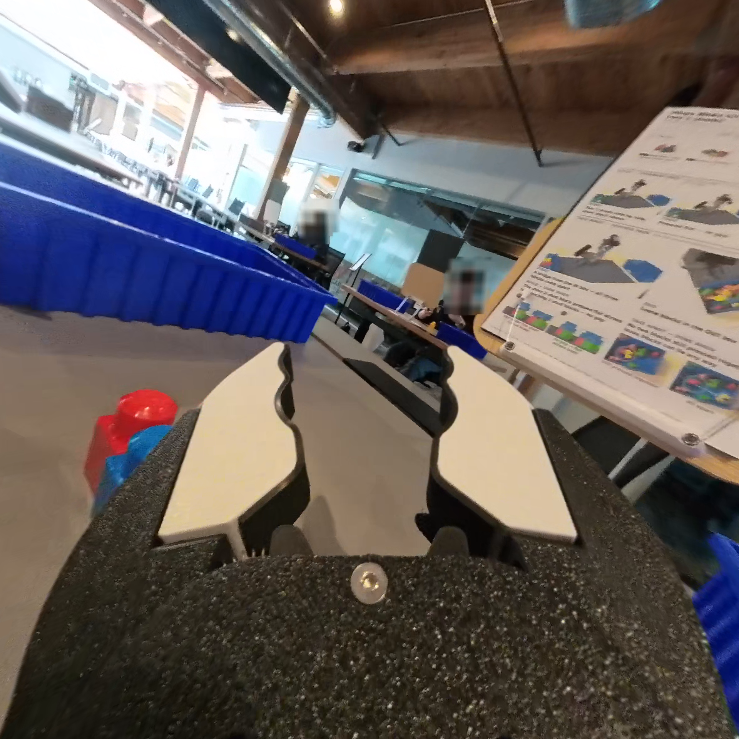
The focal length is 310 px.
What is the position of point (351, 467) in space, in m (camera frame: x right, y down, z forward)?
(-0.017, 0.094, 0.298)

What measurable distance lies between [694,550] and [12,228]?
430.5 centimetres

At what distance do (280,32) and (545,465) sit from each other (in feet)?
19.98

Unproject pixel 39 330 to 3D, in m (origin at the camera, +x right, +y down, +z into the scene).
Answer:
(-0.283, -0.034, 0.266)

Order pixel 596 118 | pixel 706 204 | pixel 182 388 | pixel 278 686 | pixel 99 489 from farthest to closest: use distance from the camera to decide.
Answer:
pixel 596 118 → pixel 706 204 → pixel 182 388 → pixel 99 489 → pixel 278 686

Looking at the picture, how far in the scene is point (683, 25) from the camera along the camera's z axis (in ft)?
6.38

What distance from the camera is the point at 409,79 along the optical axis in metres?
4.23

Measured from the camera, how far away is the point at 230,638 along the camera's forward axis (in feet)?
0.14

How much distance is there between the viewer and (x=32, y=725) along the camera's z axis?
39 mm

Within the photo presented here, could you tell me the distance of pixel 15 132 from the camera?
70.96 inches

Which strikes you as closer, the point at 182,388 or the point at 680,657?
the point at 680,657

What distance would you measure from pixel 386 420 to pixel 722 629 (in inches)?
13.11

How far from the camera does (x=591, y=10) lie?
1.61 metres

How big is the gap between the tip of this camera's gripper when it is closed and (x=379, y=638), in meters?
0.11

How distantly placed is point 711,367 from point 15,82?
678.7 centimetres

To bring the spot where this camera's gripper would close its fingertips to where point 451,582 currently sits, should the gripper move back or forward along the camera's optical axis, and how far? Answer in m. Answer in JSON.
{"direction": "back", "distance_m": 0.094}

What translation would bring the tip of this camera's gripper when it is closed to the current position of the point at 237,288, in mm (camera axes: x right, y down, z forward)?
(-177, -100, 276)

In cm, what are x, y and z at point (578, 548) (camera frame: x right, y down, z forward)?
(3.9, 3.3, 5.7)

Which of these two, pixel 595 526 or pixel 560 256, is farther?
pixel 560 256

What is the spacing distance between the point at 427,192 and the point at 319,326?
4869mm

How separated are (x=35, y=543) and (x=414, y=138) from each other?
19.926 feet

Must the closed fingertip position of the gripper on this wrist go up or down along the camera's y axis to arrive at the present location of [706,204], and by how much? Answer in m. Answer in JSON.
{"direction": "up", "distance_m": 0.187}

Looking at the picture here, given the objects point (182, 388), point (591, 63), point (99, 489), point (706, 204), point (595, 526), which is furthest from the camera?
point (591, 63)

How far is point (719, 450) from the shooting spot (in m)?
0.29

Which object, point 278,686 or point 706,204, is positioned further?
point 706,204

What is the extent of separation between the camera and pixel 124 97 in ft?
16.19

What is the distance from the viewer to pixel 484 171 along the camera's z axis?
409.7 cm
